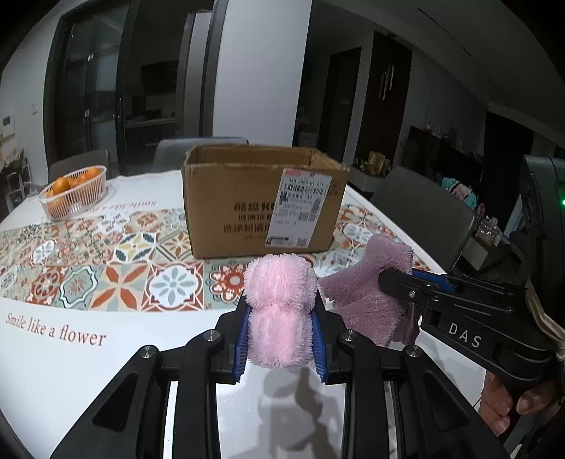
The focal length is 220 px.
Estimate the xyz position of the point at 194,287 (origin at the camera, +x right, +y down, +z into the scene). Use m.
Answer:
(-0.119, 0.066, 0.279)

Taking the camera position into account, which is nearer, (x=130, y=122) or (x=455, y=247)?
(x=455, y=247)

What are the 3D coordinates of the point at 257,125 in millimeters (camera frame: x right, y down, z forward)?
(-159, -804, 1368)

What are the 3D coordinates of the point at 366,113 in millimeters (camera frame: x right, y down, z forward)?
(1047, -1529, 2150)

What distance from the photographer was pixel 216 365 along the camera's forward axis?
64 mm

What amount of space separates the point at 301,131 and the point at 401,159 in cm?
175.0

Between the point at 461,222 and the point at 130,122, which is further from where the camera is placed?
the point at 130,122

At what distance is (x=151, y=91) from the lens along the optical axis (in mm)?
2471

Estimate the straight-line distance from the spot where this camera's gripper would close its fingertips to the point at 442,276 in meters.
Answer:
0.138

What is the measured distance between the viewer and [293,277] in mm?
92

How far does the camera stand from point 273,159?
15.73 inches

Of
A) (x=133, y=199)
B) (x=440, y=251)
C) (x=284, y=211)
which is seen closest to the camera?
(x=284, y=211)

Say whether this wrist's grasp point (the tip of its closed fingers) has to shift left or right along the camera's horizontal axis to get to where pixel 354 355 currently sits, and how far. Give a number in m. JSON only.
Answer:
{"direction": "right", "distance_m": 0.026}

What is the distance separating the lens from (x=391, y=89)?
196.4 centimetres

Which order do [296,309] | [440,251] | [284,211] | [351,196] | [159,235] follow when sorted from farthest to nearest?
[351,196] → [440,251] → [159,235] → [284,211] → [296,309]

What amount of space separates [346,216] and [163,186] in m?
0.516

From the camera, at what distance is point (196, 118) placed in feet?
4.336

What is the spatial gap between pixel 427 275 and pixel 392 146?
301.0 cm

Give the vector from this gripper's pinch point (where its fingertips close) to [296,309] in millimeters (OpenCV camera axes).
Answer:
(7, -6, -43)

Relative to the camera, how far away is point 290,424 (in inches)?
5.89

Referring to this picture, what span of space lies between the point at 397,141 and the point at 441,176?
167.3 centimetres

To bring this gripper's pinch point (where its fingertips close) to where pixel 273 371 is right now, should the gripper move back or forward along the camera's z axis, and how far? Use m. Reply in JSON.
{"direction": "forward", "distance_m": 0.067}

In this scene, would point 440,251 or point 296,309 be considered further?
point 440,251

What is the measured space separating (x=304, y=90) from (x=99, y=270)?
13.532ft

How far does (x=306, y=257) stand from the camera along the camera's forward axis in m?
0.362

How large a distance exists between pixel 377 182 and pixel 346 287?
2.446 metres

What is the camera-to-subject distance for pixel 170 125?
2631 millimetres
